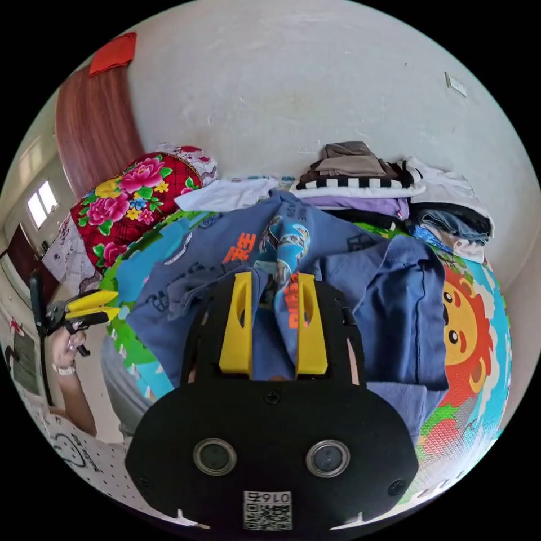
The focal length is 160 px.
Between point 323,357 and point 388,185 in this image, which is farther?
point 388,185

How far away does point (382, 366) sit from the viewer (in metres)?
0.16

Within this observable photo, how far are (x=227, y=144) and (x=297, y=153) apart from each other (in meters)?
0.37

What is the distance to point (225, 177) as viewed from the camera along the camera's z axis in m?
0.79

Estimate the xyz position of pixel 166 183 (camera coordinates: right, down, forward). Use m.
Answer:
(-0.463, -0.396, 0.534)

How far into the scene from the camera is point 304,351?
0.07 metres

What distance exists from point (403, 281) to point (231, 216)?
0.41 m

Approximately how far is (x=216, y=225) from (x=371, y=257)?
1.179 ft

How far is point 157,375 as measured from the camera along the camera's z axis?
190 mm

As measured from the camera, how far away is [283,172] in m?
0.66

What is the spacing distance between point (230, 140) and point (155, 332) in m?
0.86

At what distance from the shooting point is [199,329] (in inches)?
2.85

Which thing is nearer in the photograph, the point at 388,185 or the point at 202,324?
the point at 202,324

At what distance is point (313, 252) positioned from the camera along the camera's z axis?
29.3 centimetres

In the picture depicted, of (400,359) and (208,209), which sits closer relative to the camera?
(400,359)

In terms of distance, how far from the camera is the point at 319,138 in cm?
47.4

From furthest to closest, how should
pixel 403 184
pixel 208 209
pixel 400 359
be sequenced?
1. pixel 208 209
2. pixel 403 184
3. pixel 400 359

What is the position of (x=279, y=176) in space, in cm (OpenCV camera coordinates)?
(3.5, -47.0, 67.7)

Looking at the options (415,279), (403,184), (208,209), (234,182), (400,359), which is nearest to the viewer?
(400,359)

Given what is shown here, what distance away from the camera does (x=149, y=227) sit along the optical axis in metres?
0.49

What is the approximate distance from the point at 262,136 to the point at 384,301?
768 millimetres

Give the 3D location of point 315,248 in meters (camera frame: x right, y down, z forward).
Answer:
(0.083, -0.051, 0.296)

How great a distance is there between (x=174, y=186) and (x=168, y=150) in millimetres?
313
